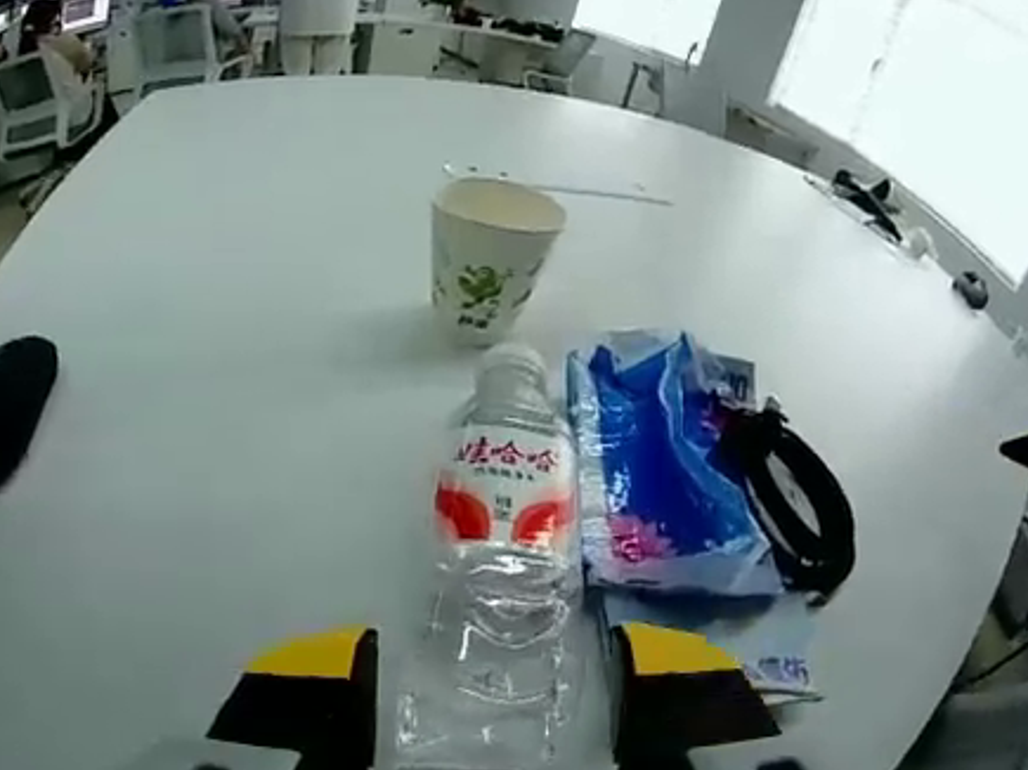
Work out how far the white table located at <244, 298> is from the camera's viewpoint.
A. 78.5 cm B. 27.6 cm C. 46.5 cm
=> B
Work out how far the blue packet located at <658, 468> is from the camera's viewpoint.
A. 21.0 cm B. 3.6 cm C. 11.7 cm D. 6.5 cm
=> A
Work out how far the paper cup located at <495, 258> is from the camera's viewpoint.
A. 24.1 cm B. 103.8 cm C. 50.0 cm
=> A
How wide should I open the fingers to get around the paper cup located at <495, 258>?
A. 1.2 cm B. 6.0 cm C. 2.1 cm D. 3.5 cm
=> B
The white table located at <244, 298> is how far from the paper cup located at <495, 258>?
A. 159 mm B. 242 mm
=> A
